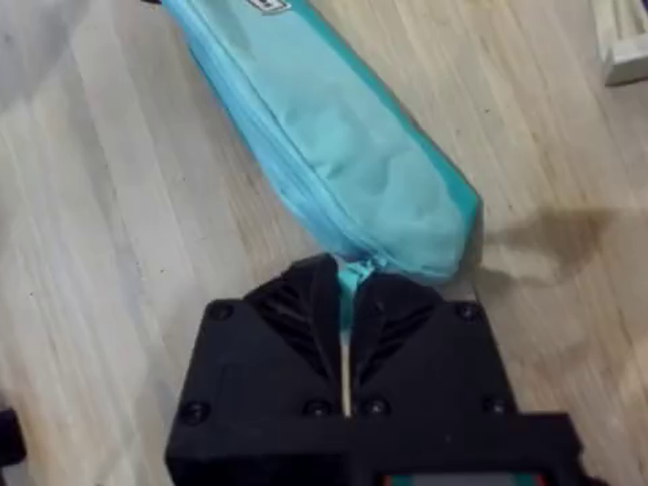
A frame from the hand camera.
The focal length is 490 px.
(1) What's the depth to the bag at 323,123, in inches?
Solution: 9.2 in
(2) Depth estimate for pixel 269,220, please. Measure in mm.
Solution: 328 mm
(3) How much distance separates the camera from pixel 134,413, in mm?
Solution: 385 mm
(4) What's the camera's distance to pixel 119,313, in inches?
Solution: 15.2 in
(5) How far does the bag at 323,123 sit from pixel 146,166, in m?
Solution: 0.187 m
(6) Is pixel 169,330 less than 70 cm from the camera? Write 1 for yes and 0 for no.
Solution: 1
